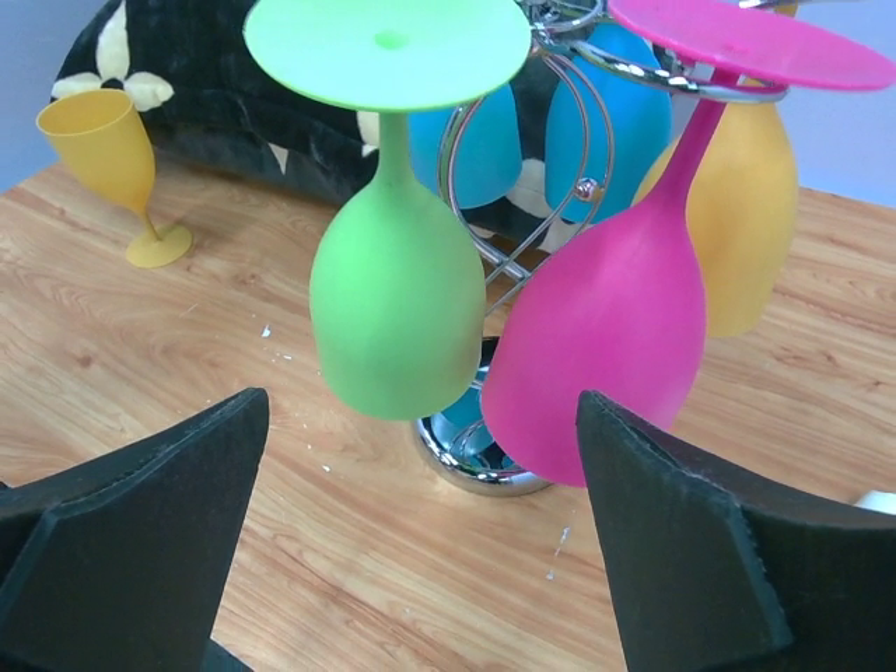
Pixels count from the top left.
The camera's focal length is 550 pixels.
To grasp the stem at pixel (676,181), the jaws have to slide right.
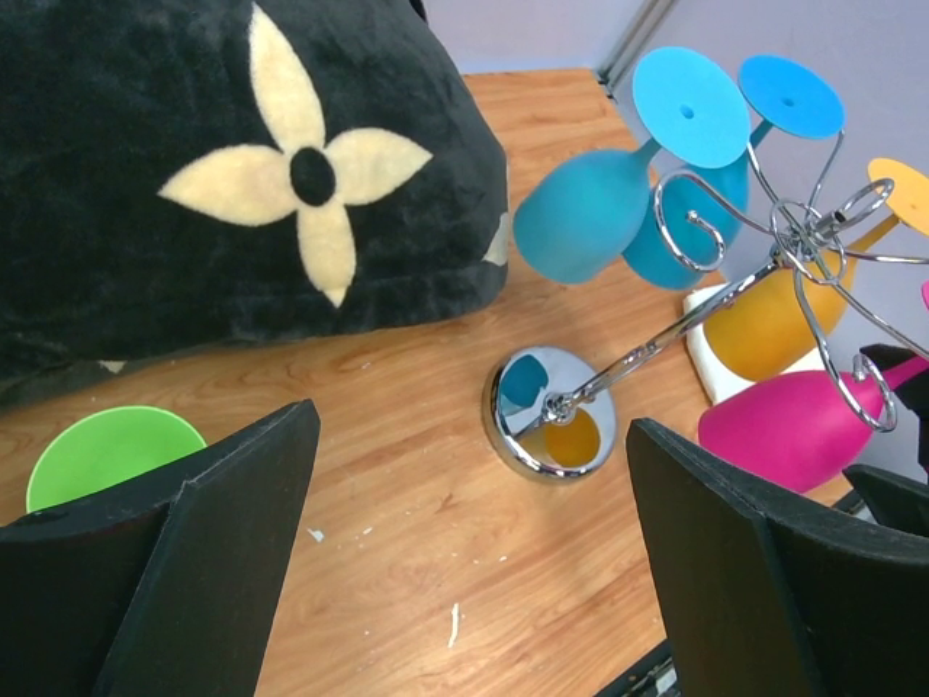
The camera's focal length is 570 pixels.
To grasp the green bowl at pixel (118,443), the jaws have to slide left.
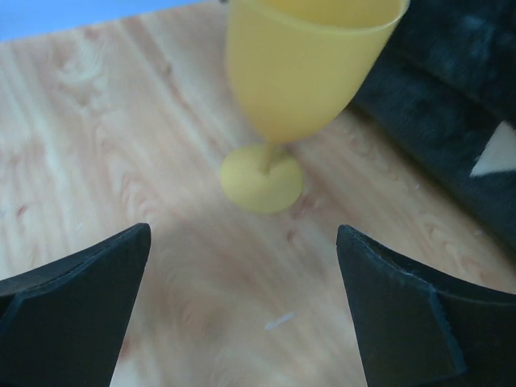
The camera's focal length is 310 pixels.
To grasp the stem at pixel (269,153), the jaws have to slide right.
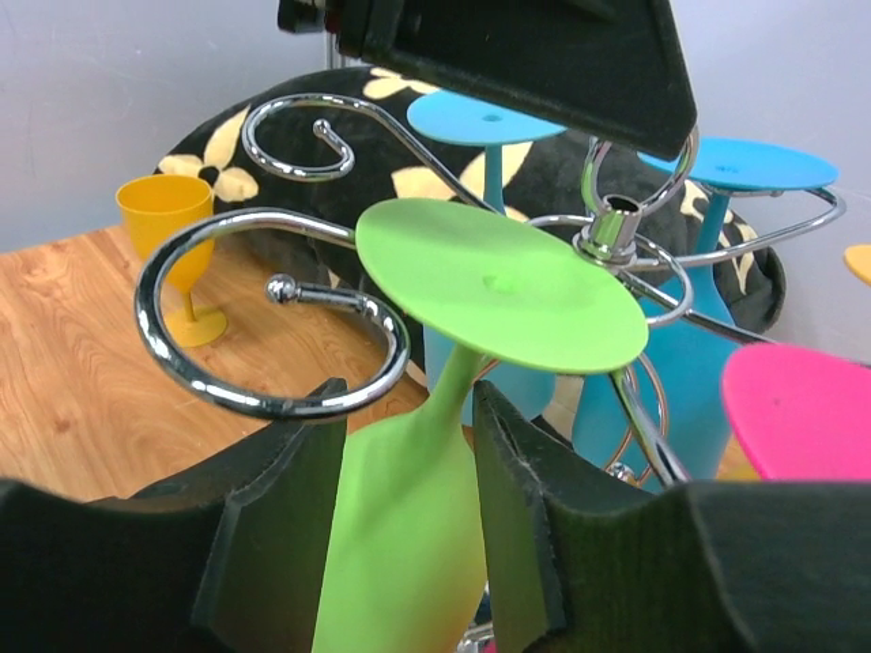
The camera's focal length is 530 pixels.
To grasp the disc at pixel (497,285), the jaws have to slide right.
